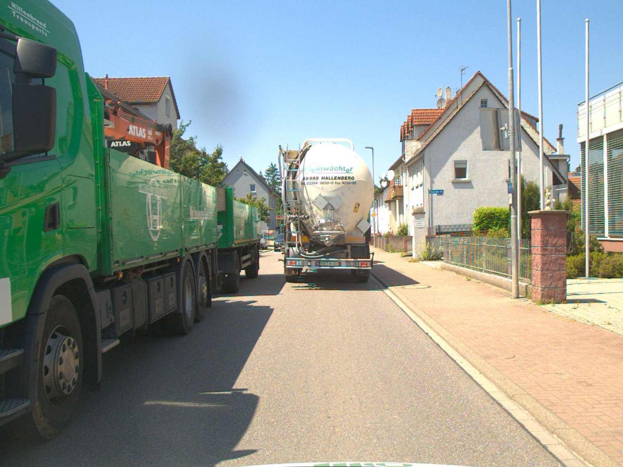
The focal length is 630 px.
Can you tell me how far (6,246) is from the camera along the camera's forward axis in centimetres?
404

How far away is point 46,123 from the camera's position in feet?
16.8

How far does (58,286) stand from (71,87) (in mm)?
1374

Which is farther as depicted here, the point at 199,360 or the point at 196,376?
the point at 199,360

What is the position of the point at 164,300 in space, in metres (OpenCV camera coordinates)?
(-1.87, 0.81, 8.06)

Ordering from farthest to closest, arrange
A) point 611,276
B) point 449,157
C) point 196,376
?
point 449,157 → point 611,276 → point 196,376

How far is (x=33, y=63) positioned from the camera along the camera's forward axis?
15.1 ft

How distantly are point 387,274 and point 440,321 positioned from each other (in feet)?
35.2

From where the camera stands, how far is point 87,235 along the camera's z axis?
5.25 metres

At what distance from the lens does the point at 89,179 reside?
17.5 feet

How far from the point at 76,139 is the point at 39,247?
776 millimetres

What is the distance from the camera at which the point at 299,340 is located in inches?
347

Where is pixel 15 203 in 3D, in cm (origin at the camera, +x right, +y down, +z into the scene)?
(-190, -19, 410)

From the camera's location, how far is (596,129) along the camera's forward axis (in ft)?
67.9

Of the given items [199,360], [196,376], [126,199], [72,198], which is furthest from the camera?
[199,360]

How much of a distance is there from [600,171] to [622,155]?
64.6 inches

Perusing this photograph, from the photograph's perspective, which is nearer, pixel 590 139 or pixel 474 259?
pixel 474 259

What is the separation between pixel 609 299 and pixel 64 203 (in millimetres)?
10978

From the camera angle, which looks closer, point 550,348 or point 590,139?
point 550,348

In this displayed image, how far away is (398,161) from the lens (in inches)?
2271

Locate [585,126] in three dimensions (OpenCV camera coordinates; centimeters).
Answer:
(958, -357, 2173)

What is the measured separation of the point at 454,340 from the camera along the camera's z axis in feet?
28.1

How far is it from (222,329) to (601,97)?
16.2m
